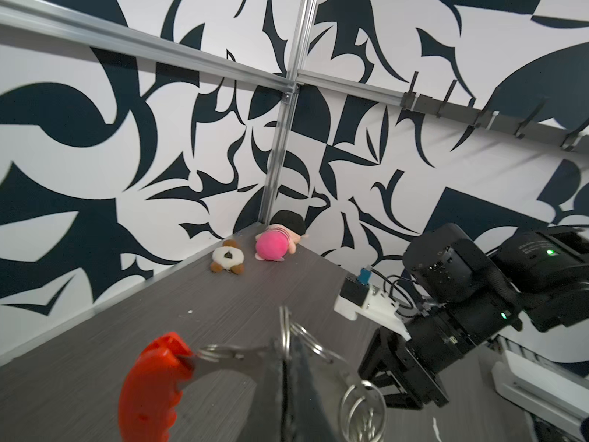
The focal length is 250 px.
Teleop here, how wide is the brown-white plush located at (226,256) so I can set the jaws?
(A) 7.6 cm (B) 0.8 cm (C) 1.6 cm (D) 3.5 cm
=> A
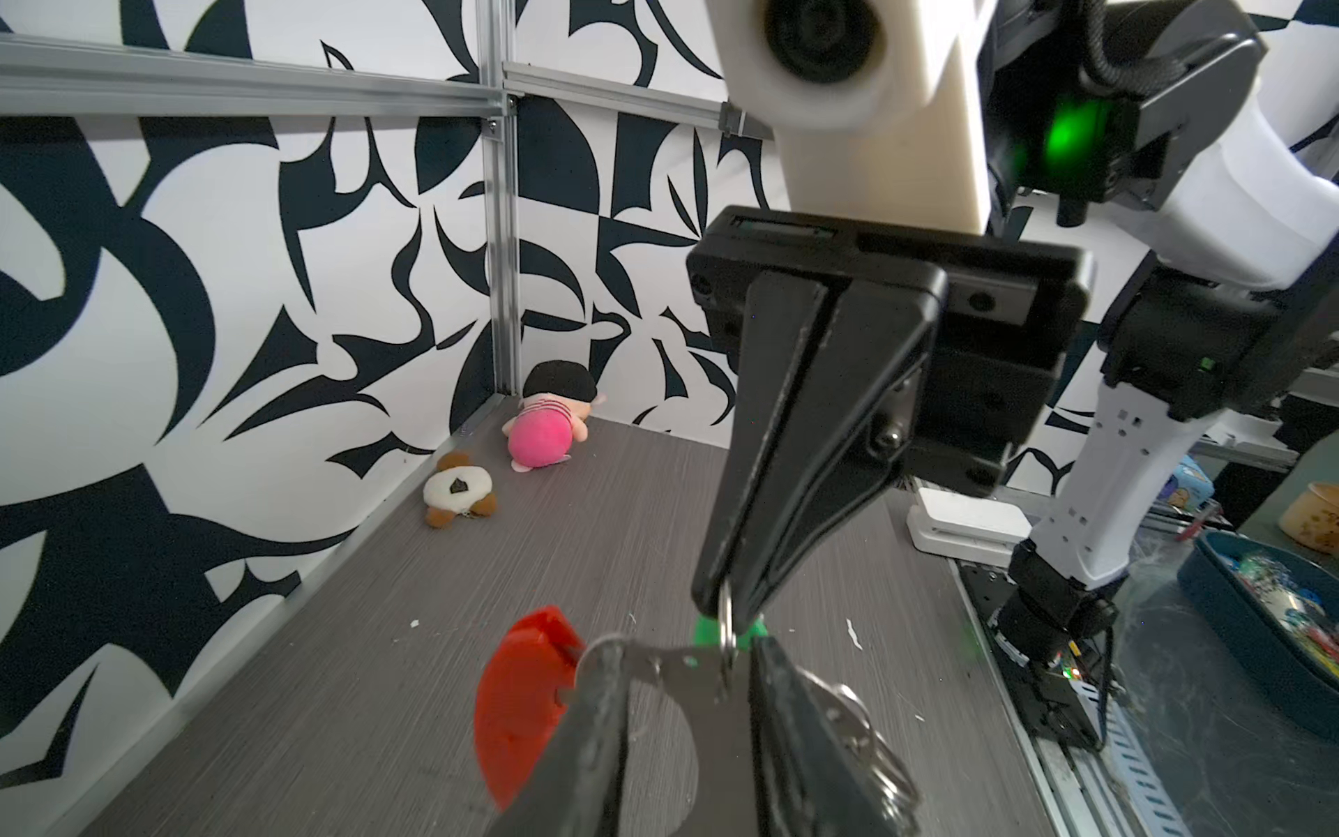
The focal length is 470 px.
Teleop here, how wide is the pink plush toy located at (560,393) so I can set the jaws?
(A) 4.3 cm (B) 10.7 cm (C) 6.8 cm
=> B
